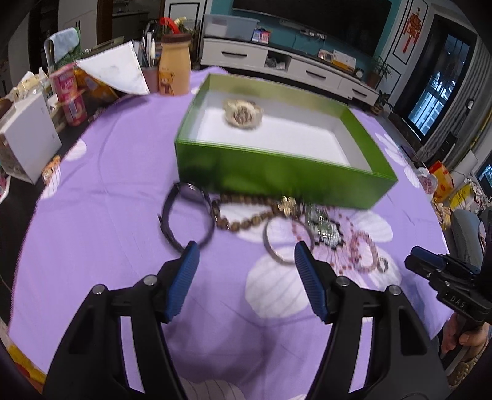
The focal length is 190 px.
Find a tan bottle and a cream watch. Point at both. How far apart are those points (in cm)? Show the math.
Tan bottle: at (174, 68), depth ≈ 29.5 cm
Cream watch: at (243, 112), depth ≈ 28.4 cm
Difference across the image ≈ 18.4 cm
Depth difference = 29.5 - 28.4 = 1.1 cm
Distance = √(difference across the image² + depth difference²) = √(18.4² + 1.1²) = 18.4 cm
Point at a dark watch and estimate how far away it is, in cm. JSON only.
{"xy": [184, 215], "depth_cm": 19.4}
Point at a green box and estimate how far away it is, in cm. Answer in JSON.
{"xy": [277, 172], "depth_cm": 18.7}
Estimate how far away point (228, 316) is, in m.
0.143
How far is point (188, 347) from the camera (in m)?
0.118
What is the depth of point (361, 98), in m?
1.722
